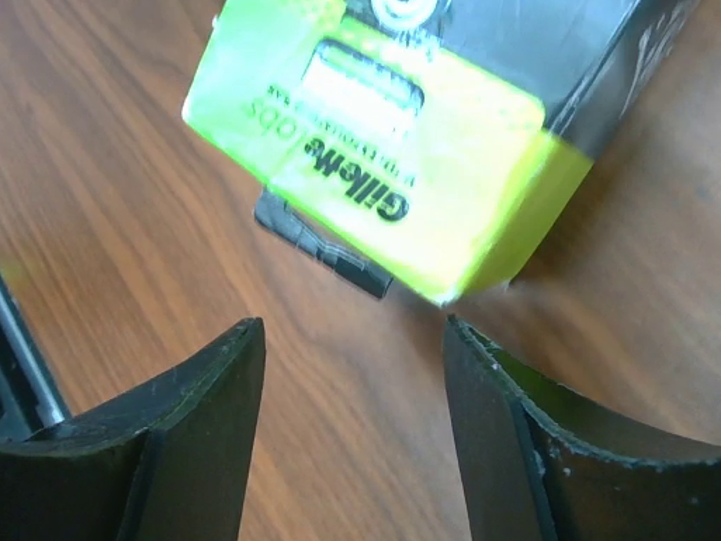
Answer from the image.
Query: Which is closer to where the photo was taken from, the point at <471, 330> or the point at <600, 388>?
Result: The point at <471, 330>.
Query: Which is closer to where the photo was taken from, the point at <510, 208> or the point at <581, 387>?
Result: The point at <510, 208>.
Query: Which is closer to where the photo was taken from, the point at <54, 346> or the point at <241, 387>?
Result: The point at <241, 387>.
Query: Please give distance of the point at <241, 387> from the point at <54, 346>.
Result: Around 21.6 cm.
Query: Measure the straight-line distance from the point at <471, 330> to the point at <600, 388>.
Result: Around 5.7 cm.
